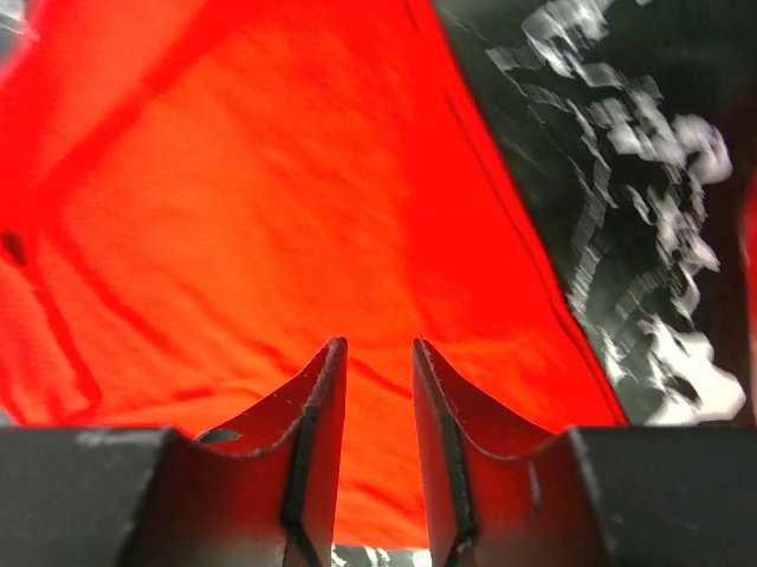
1. I want to know how far the red cloth seen at 245,182 is from the camera.
0.230 m
2. Checking alignment with the red cloth seen at 245,182: does the arm go left or right?
left
